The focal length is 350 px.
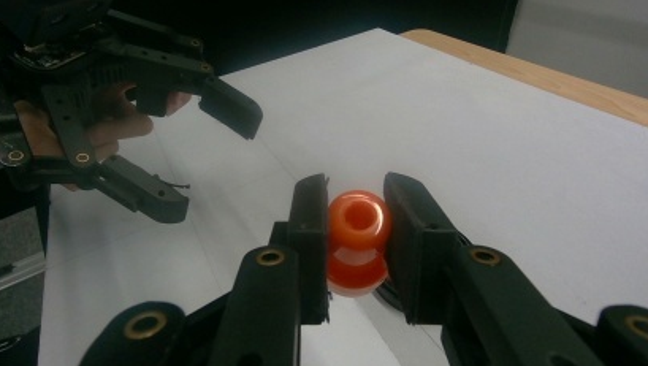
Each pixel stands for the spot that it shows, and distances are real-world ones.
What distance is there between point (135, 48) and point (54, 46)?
3.7 cm

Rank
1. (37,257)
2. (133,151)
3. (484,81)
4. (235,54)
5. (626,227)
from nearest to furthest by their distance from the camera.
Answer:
(626,227)
(133,151)
(484,81)
(235,54)
(37,257)

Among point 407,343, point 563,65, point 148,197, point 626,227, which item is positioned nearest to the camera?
point 148,197

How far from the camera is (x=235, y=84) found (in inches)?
18.17

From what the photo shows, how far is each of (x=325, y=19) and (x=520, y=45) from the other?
4.230 feet

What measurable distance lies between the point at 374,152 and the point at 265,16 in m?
0.36

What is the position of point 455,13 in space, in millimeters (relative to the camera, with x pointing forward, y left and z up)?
(1055, -406, 524)

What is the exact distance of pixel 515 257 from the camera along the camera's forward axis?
225 mm

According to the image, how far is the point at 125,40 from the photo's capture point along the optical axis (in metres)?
0.20

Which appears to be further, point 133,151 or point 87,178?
point 133,151

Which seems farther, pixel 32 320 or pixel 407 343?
pixel 32 320

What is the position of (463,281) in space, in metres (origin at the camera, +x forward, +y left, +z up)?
(0.065, -0.027, -0.019)

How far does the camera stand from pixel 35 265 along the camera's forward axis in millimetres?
1177

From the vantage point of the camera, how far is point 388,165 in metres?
0.31

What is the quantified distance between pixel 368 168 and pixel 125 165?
0.650ft

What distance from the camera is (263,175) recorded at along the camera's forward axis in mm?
315

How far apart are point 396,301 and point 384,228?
0.13m

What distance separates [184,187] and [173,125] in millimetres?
119

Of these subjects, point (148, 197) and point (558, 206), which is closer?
point (148, 197)

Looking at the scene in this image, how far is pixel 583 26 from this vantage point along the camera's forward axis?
130.6 centimetres

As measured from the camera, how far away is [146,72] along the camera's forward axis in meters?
0.20

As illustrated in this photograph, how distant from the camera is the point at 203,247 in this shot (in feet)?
0.84

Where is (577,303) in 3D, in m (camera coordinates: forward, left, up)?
(0.197, -0.147, -0.070)
